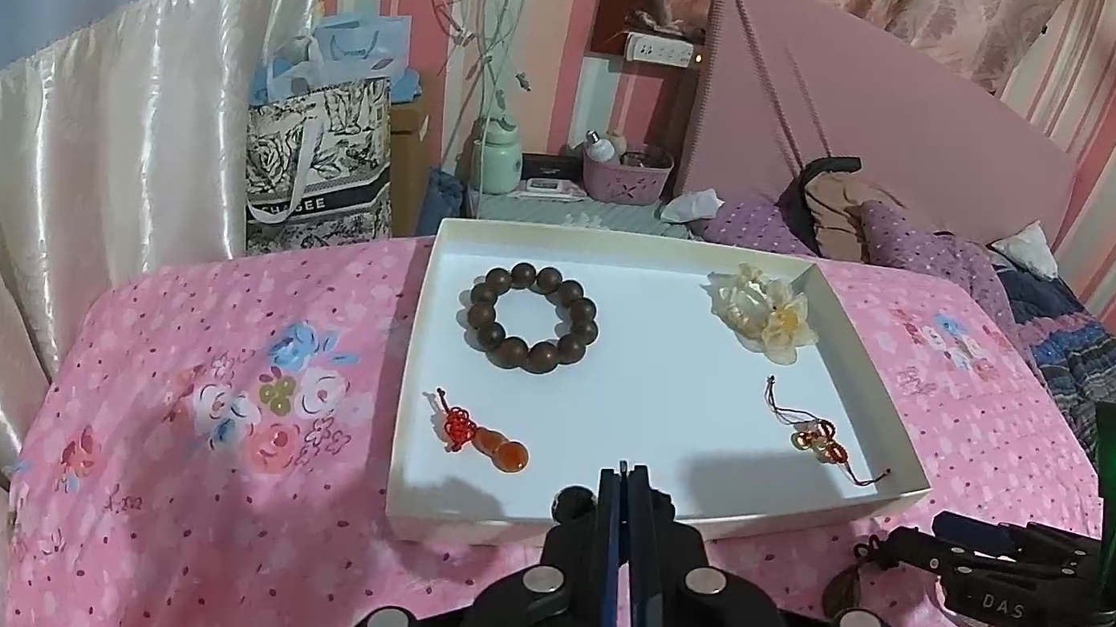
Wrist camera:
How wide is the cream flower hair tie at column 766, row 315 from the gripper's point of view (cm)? 8.3 centimeters
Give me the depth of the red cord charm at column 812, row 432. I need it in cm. 32.8 centimeters
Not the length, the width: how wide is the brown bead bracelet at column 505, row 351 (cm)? 8.7 centimeters
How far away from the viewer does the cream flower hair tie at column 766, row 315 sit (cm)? 37.7 centimeters
